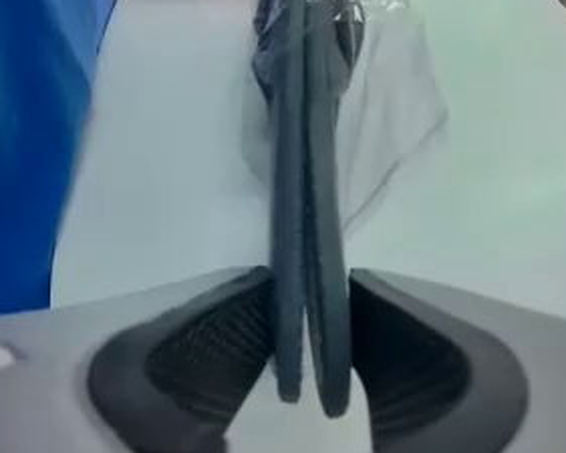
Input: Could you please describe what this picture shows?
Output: A gripper with black jaws is holding two flat, dark, upright pieces side by side, with clear plastic behind them, a pale surface beneath and something bright blue at the left.
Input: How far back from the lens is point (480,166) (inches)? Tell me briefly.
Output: Depth: 8.1 inches.
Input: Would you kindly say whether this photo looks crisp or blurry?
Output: The photo looks rather soft and blurry.
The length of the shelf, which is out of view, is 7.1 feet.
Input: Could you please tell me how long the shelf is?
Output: The shelf is 7.1 feet long.
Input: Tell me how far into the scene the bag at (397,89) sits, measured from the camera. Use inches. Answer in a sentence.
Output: The depth is 8.5 inches.
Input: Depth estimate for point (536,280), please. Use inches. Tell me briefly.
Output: Around 7.5 inches.
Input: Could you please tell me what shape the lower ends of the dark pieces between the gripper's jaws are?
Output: Their lower ends are rounded.
